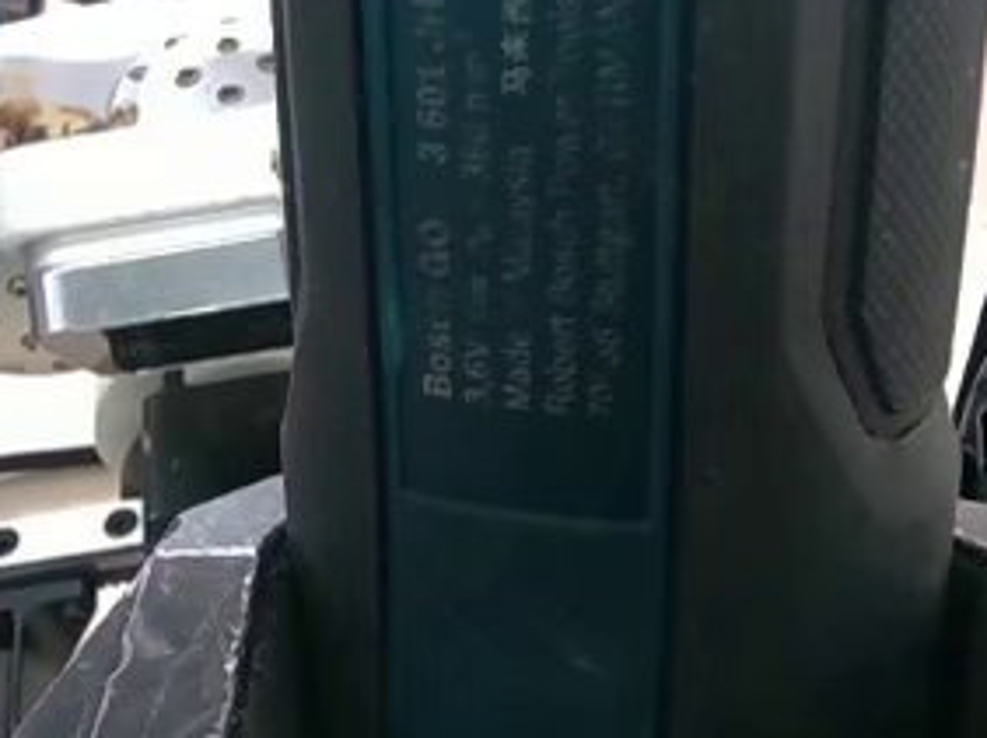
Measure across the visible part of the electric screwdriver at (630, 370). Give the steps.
True size ≈ 3.3 cm
Opposite edges: (295, 370), (943, 370)
Size in pixels = 943 − 295 = 648 px
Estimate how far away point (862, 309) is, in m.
0.065
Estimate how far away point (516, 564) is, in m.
0.068
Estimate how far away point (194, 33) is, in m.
0.276
